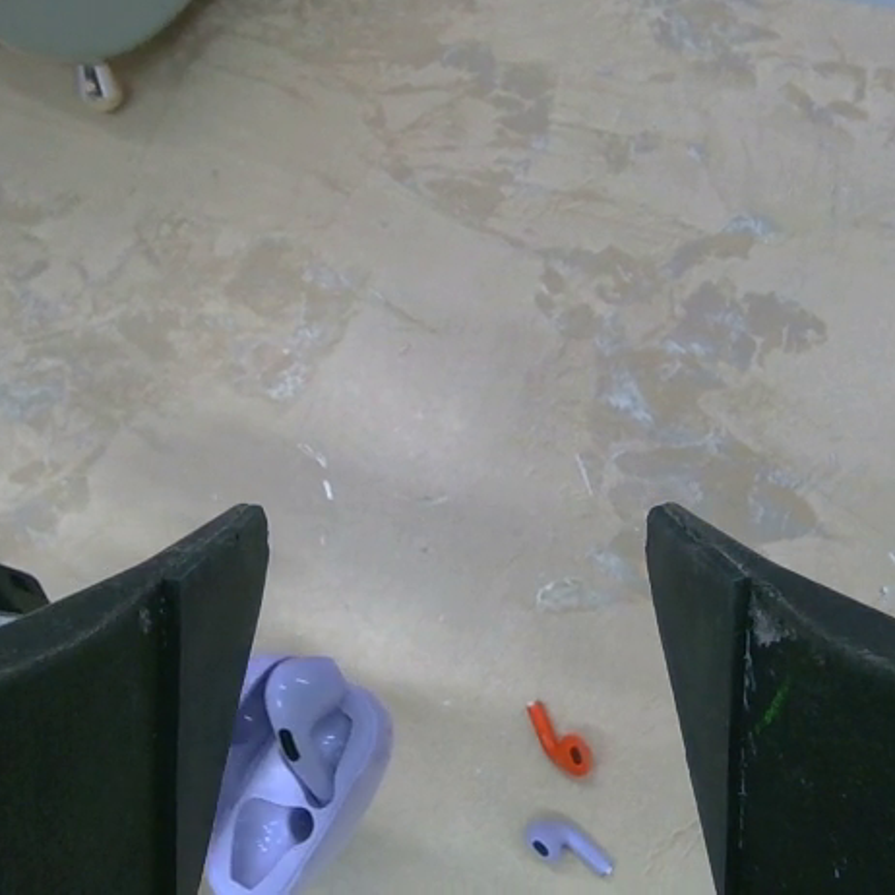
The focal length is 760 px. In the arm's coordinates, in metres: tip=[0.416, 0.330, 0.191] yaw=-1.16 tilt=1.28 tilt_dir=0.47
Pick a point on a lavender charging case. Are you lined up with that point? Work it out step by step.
Lavender charging case: at (276, 837)
Going straight down, the gripper lands at: (542, 634)
Error right in the picture ~ -0.042 m
Error up in the picture ~ -0.059 m
Picture right, in the arm's axes = (cos(yaw), sin(yaw)) = (cos(-1.16), sin(-1.16)) = (0.399, -0.917)
Picture up, in the arm's axes = (-sin(yaw), cos(yaw)) = (0.917, 0.399)
Move = error right * picture right + error up * picture up = -0.042 * (0.399, -0.917) + (-0.059) * (0.917, 0.399) = (-0.071, 0.015) m
New position = tip + move = (0.416, 0.330) + (-0.071, 0.015) = (0.345, 0.345) m
Distance to move = sqrt((-0.071)**2 + 0.015**2) = 0.073 m
Lined up (within 0.02 m)? 0.073 >= 0.02, so no
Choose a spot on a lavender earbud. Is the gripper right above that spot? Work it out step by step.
Lavender earbud: at (551, 837)
Going straight down, the gripper lands at: (542, 634)
Error right in the picture ~ 0.000 m
Error up in the picture ~ -0.074 m
Picture right, in the arm's axes = (cos(yaw), sin(yaw)) = (cos(-1.16), sin(-1.16)) = (0.399, -0.917)
Picture up, in the arm's axes = (-sin(yaw), cos(yaw)) = (0.917, 0.399)
Move = error right * picture right + error up * picture up = 0.000 * (0.399, -0.917) + (-0.074) * (0.917, 0.399) = (-0.068, -0.030) m
New position = tip + move = (0.416, 0.330) + (-0.068, -0.030) = (0.348, 0.300) m
Distance to move = sqrt((-0.068)**2 + (-0.030)**2) = 0.074 m
Lined up (within 0.02 m)? 0.074 >= 0.02, so no
